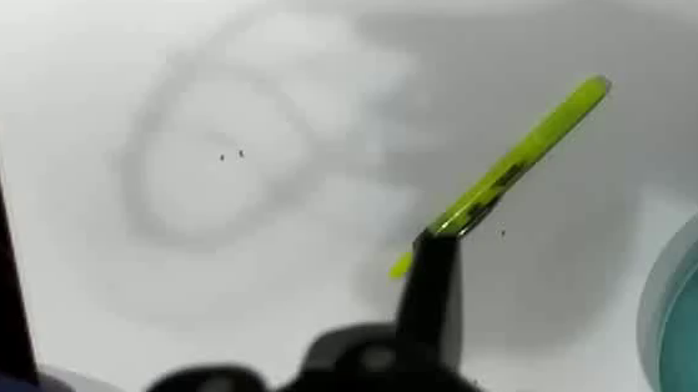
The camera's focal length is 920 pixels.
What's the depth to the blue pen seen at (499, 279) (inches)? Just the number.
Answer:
not in view
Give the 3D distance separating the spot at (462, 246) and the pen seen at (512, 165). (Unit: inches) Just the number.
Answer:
2
